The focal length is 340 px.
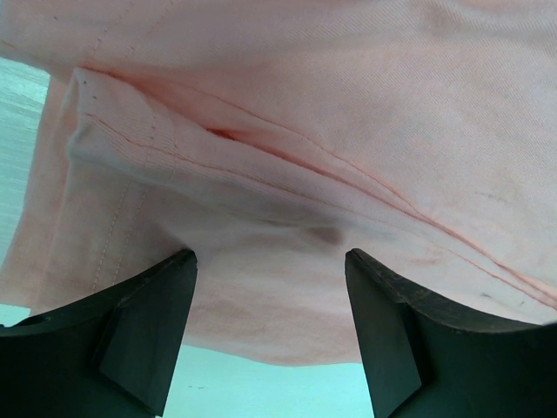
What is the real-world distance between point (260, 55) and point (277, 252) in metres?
0.085

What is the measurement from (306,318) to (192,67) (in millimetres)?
138

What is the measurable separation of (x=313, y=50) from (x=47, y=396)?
112mm

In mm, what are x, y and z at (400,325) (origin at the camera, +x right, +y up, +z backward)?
(27, -25, -76)

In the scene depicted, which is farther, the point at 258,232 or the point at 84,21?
the point at 258,232

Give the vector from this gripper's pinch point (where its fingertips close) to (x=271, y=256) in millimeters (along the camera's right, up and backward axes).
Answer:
(2, -3, -8)

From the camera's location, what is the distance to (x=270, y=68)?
11.1 centimetres

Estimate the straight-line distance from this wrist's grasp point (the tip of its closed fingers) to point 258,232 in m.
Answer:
0.009

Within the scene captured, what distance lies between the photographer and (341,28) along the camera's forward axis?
0.343ft

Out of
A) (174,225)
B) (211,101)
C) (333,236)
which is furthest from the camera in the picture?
(333,236)

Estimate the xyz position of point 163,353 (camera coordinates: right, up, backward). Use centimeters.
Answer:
(-3.8, -4.5, -10.9)

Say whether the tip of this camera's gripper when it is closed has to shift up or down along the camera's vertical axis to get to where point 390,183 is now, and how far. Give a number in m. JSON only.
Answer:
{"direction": "up", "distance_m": 0.030}

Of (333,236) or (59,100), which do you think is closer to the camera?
(59,100)

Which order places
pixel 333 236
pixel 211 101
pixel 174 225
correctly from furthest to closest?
pixel 333 236 > pixel 174 225 > pixel 211 101

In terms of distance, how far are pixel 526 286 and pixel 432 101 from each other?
16.1 cm

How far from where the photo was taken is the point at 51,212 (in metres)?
0.122

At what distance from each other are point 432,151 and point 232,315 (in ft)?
0.400

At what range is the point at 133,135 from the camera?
91 millimetres

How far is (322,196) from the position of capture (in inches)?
5.33

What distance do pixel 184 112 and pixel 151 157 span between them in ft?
0.084

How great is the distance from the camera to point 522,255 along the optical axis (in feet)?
0.660

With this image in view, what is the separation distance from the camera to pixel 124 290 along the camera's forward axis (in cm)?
9.3

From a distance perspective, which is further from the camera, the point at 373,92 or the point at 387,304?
the point at 373,92

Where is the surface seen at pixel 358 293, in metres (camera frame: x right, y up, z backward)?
(0.026, -0.027, -0.116)

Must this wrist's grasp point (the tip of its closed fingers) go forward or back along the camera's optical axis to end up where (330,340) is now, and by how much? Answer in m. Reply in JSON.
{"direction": "forward", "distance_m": 0.050}

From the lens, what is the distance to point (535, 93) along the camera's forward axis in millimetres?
138

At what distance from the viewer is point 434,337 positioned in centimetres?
6.0
